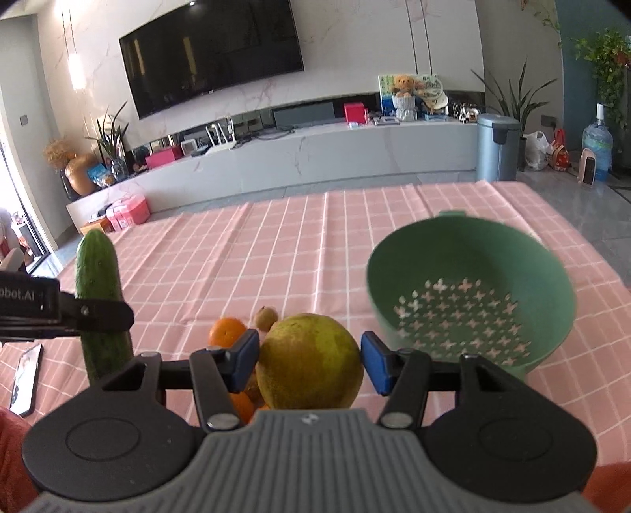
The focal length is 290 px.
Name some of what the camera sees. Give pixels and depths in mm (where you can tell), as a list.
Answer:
- small brown fruit [266, 317]
- yellow-green fruit [310, 361]: 126 mm

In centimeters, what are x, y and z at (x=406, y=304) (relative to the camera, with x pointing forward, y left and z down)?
(30.7, -10.2, 4.2)

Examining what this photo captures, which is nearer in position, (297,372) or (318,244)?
(297,372)

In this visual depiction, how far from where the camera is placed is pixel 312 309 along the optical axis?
33.5 cm

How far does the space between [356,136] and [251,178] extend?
0.68 m

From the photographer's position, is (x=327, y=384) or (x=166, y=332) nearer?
(x=327, y=384)

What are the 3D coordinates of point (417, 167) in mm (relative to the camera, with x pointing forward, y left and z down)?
(1616, -630, -590)

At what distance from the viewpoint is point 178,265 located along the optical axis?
47.0 centimetres

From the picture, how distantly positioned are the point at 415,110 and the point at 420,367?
184.6 centimetres

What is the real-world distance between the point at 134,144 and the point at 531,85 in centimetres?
298.6

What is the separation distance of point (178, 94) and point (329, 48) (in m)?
1.01

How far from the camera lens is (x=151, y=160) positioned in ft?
5.96

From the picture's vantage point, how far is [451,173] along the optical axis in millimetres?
1572

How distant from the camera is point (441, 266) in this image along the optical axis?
316mm

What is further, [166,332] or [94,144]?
[94,144]

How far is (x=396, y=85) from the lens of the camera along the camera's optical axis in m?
1.49

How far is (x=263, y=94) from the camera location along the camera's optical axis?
164.1 cm

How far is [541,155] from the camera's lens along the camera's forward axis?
4.655ft
